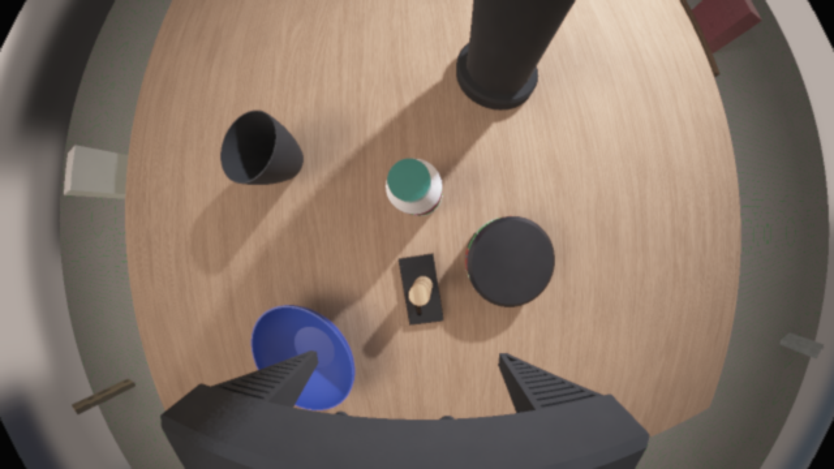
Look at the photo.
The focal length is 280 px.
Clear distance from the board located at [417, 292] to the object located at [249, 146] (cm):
14.3
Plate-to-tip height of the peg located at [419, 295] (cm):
4.3
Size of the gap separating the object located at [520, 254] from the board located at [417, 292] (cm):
3.0
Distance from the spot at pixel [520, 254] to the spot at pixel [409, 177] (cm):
12.5
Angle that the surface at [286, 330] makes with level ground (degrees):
36
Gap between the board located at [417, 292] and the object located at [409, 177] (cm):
3.8
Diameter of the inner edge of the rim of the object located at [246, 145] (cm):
7.0
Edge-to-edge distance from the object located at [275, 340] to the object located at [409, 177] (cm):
12.9
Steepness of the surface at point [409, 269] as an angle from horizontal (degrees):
0
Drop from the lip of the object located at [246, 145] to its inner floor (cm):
7.4
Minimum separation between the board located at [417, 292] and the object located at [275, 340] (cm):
6.6
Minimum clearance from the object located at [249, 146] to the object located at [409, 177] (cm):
10.4
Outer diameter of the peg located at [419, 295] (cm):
1.8
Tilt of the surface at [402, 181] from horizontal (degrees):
0
